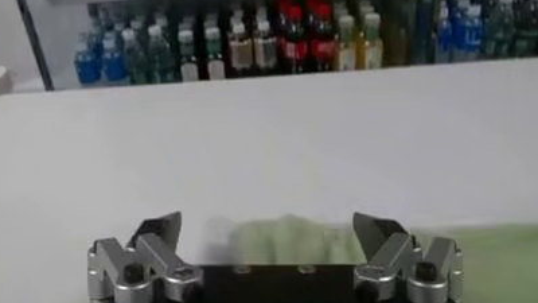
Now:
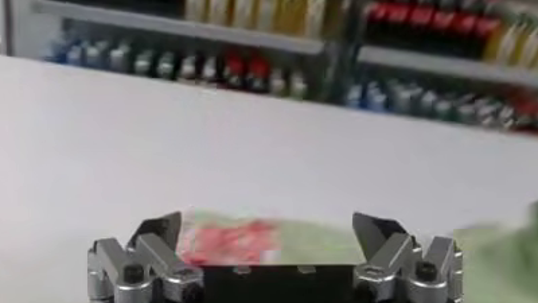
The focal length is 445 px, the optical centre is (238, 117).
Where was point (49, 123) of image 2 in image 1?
[87, 218]
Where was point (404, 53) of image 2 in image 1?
out of view
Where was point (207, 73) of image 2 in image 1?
[261, 27]
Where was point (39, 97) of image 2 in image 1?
[66, 163]
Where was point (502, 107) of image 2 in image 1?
out of view
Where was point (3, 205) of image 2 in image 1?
out of view
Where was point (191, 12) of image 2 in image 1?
out of view
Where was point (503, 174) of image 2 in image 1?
out of view
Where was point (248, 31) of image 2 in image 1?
out of view
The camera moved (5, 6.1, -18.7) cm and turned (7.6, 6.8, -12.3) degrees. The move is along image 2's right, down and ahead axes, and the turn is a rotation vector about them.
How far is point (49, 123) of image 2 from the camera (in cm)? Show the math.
In image 1: (87, 218)
Lens distortion: small
Without the rotation = (87, 218) rotated by (-7.6, -6.8, 12.3) degrees = (-8, 245)
Parallax in y = 245 − 123 = 122 px
Pixels from centre = 245 − 117 = 128 px
Depth = (focal length × move down − pixels from centre × move ahead) / parallax = (445 × 6.1 − 128 × (-18.7)) / 122 = (2714.5 − (-2393.6)) / 122 = 5108.1 / 122 = 41.9 cm
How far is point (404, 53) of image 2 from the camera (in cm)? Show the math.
In image 1: out of view, so can't triangulate
Estimated depth ≈ 132.9 cm
